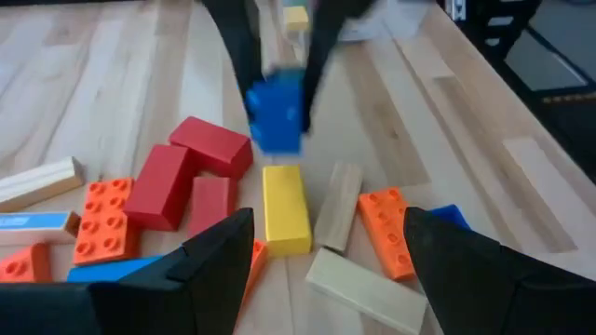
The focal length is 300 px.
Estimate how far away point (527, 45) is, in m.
1.834
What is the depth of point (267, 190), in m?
0.216
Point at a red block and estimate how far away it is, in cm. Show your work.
Pixel: (220, 148)
Edges: (171, 133), (252, 163)
Size in the image = sqrt((252 - 171)^2 + (163 - 133)^2) = 86 px
Actual size ≈ 6.9 cm
Distance from the camera = focal length * actual size / size in the image = 300 * 6.9 / 86 = 24.1 cm
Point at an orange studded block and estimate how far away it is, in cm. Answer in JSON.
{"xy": [25, 265], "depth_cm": 18.9}
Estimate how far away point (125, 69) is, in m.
0.341
